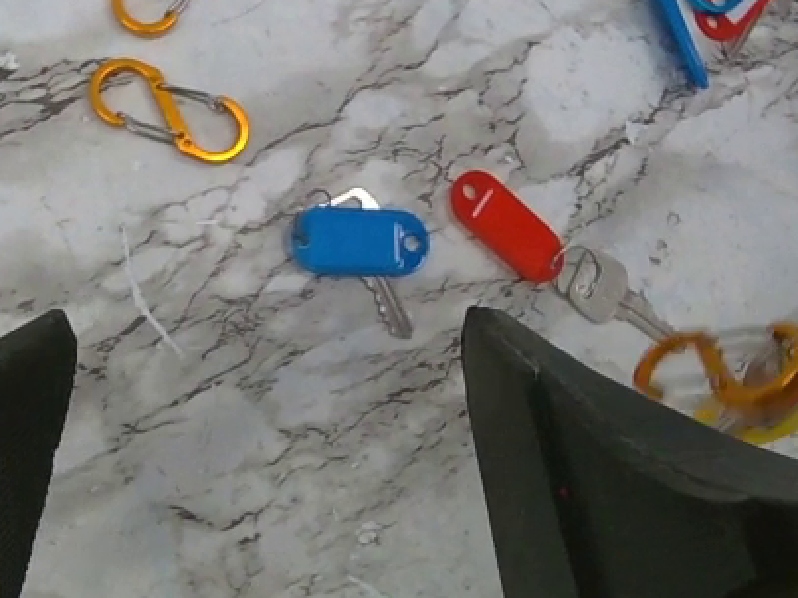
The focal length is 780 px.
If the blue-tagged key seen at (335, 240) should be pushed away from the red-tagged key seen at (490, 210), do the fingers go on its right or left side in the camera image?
right
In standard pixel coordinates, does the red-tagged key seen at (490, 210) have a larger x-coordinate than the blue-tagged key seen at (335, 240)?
yes
